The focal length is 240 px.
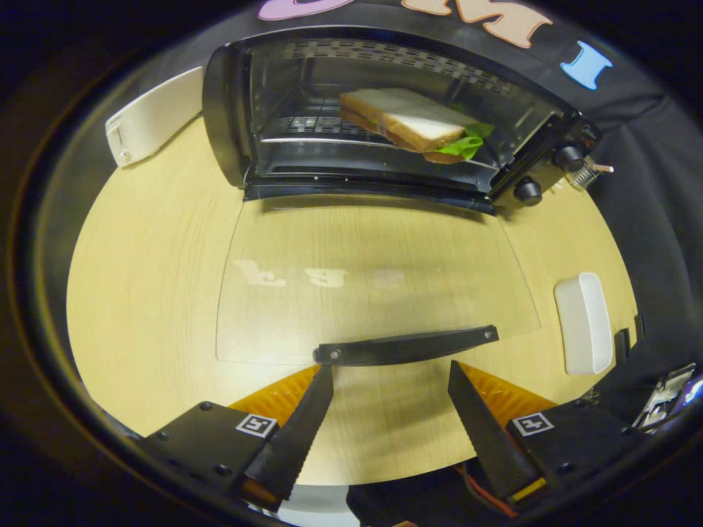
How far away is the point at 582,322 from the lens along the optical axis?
0.545ft

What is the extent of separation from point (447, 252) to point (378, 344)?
14.2cm

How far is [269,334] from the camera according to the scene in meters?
0.179

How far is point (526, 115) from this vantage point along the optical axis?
14.5 cm

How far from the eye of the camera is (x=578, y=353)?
161 mm

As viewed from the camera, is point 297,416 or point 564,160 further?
point 564,160

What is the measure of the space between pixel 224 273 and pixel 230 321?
51 mm

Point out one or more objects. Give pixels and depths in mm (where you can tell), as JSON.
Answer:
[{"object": "pale wood table", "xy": [143, 293]}, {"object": "toaster oven", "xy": [392, 124], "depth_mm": 154}, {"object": "white tray", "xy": [585, 322], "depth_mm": 162}]

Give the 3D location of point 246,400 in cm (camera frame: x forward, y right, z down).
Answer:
(9.1, -5.6, 7.5)

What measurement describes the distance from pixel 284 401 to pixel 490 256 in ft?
0.834

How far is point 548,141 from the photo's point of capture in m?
0.135

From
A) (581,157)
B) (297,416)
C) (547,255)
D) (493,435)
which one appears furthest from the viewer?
(547,255)

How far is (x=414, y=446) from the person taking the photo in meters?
0.133

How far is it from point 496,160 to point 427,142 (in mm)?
122

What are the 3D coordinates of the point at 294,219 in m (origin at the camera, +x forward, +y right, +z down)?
(0.238, -0.060, -0.051)

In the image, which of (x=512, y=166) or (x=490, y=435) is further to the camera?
(x=512, y=166)

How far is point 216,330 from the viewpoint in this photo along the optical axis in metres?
0.175

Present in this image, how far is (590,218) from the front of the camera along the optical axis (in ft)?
1.106
